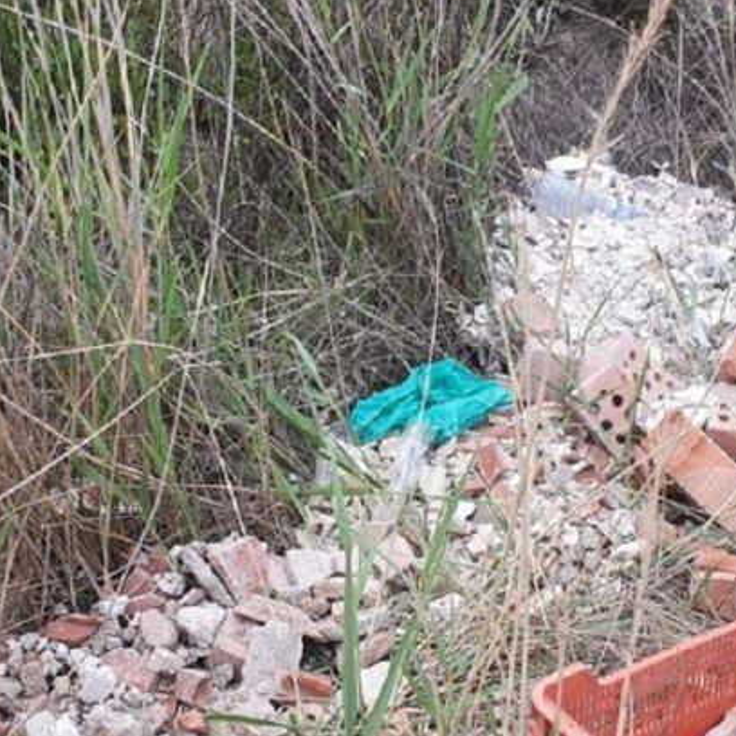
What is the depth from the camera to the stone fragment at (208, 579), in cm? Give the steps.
Opposite edges: (183, 544), (226, 606)
True size parallel to the image plane: about 10.4 cm
Size in pixels = sqrt((226 - 183)^2 + (606 - 544)^2) = 75 px
Focal length: about 1610 px
Depth = focal length * true size / size in pixels = 1610 * 10.4 / 75 = 223.3 cm
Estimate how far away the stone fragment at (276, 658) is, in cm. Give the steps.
Opposite edges: (271, 620), (271, 697)
True size parallel to the image plane: about 10.0 cm
Size in pixels = 697 - 620 = 77 px
Depth = focal length * true size / size in pixels = 1610 * 10.0 / 77 = 209.1 cm
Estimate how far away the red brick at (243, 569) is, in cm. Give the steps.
Opposite edges: (240, 536), (241, 602)
True size parallel to the image plane: about 9.1 cm
Size in pixels = sqrt((241 - 240)^2 + (602 - 536)^2) = 66 px
Depth = focal length * true size / size in pixels = 1610 * 9.1 / 66 = 222.0 cm
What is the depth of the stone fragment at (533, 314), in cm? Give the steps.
Opposite edges: (501, 310), (556, 310)
True size parallel to the image plane: about 9.6 cm
Size in pixels = 556 - 501 = 55 px
Depth = focal length * true size / size in pixels = 1610 * 9.6 / 55 = 281.0 cm
